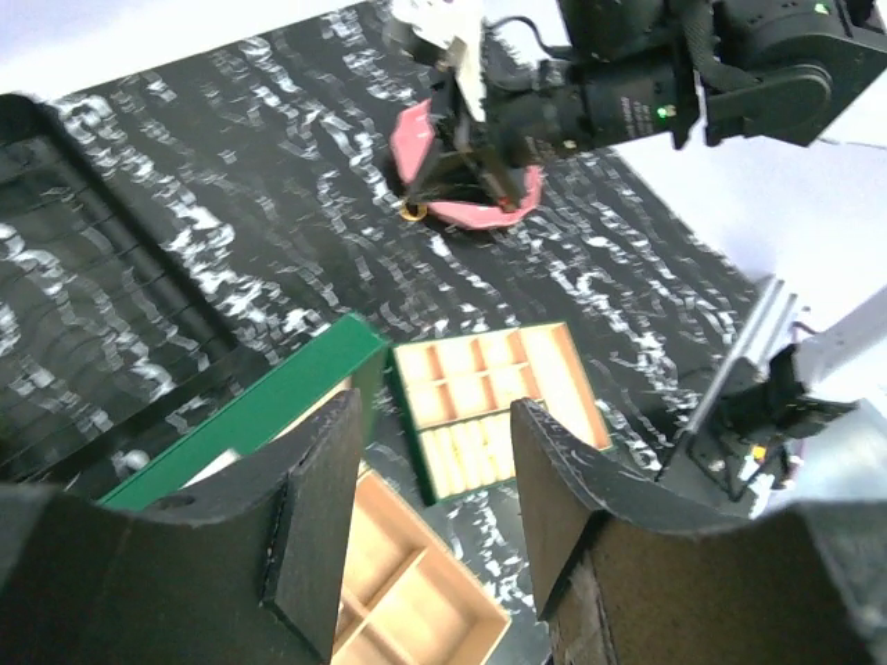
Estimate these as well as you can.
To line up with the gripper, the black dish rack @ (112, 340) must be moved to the right in this image.
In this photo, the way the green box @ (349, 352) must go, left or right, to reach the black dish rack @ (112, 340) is left.
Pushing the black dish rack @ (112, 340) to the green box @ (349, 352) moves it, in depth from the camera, closer
